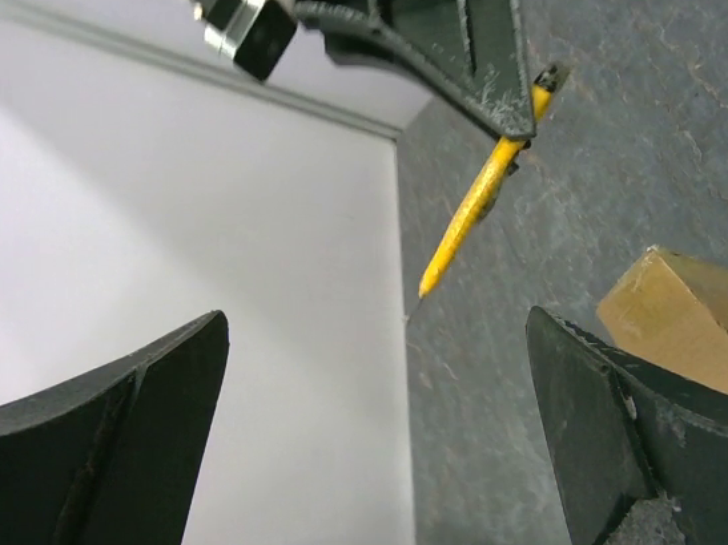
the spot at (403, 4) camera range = 0.23 meters
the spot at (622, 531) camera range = 0.09 meters
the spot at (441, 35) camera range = 0.23 meters
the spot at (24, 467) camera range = 0.07 meters
